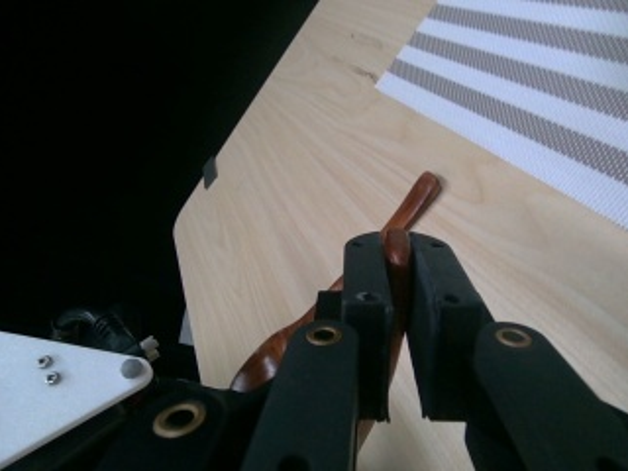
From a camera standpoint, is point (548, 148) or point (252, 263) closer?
point (548, 148)

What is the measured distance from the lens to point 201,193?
499 mm

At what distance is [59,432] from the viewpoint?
136mm

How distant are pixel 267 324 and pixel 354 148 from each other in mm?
138

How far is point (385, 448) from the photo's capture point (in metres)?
0.192

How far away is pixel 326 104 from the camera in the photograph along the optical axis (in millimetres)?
355

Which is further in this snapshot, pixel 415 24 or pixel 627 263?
pixel 415 24

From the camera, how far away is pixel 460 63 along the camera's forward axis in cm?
25.1

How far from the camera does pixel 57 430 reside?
13.5 centimetres

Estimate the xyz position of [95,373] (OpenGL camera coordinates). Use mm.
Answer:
(-71, -45, -146)

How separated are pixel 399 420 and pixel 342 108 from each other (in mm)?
233

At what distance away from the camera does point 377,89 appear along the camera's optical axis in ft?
1.006

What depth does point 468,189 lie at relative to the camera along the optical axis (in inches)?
8.32

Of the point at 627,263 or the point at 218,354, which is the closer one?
the point at 627,263

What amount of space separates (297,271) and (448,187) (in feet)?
0.402

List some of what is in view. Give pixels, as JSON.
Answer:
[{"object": "brown handle", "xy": [399, 263]}]

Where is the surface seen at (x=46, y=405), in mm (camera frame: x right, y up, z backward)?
(-83, -53, -140)

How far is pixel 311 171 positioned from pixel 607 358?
0.786 ft
